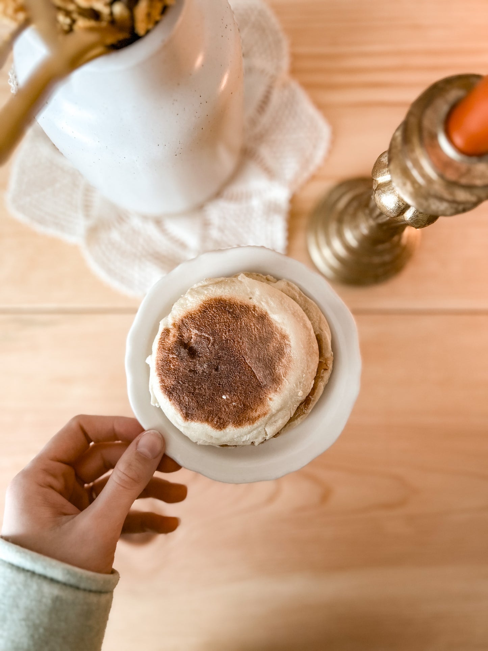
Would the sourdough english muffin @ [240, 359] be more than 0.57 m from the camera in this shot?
nope

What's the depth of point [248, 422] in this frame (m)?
around 0.367 m

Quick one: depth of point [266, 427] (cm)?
around 37.1 cm

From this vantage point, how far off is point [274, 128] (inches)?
around 18.8 in

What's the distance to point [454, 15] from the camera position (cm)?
around 47.9 cm

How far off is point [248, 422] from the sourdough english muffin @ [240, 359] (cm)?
around 3.7 cm

